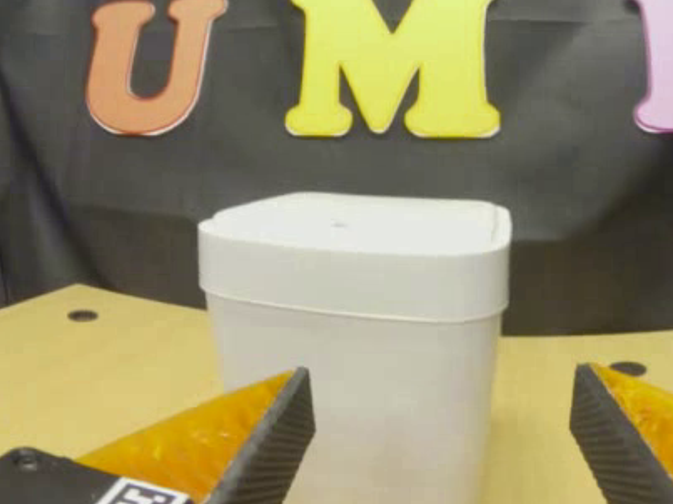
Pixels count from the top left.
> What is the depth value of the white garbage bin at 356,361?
Maybe 12.9 in.
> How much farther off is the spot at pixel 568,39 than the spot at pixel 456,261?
About 15.5 in.
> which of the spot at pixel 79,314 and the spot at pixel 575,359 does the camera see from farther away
The spot at pixel 79,314 is the farther one.
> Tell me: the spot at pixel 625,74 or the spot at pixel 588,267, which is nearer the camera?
Looks like the spot at pixel 625,74.
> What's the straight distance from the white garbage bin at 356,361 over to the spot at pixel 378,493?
Roughly 5.5 in.
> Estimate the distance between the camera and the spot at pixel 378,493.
Somewhere near 14.5 in.
